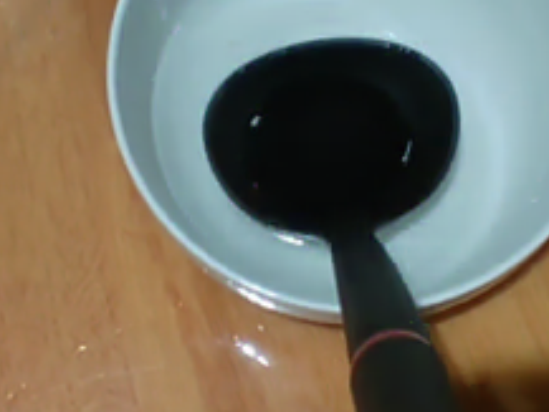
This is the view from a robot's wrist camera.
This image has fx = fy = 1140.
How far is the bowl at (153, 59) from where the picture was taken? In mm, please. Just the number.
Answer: 445
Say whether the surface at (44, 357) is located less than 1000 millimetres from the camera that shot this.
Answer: Yes
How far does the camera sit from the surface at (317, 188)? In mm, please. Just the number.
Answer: 429
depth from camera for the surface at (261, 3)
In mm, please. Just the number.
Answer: 476
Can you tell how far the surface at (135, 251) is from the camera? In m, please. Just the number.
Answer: 0.470
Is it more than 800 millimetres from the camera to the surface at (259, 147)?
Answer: No
